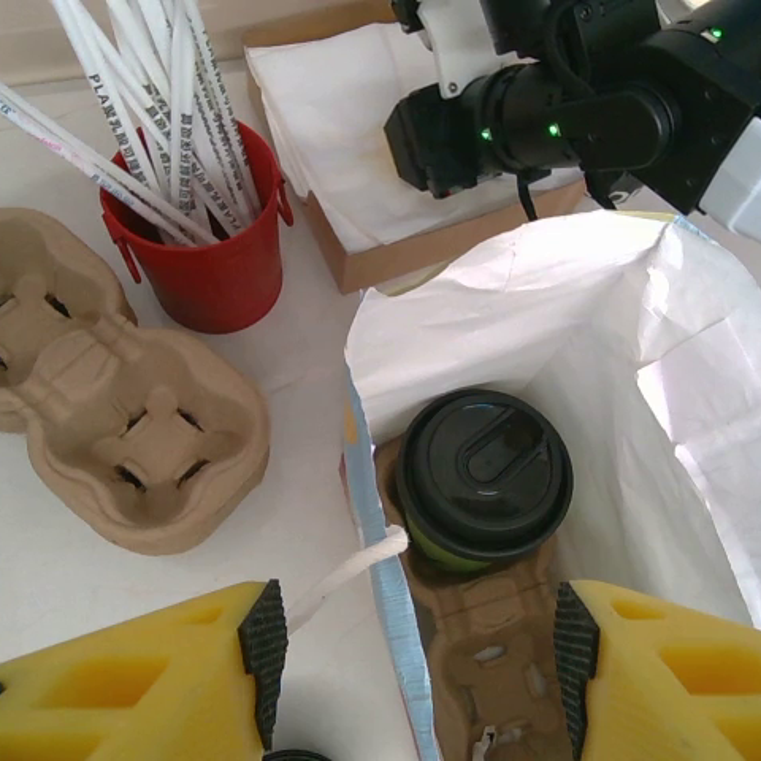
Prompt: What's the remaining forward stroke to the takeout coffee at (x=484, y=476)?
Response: ~18.7 cm

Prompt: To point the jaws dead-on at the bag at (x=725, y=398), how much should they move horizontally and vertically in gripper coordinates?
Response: Right: 10.5 cm and down: 2.5 cm

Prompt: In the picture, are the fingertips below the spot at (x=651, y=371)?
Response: Yes

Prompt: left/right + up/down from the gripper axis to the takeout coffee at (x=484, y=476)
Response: Right: 3.4 cm and down: 10.3 cm

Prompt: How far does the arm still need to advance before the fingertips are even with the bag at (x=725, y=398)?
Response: ~11.8 cm

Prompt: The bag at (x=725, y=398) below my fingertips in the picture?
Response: No

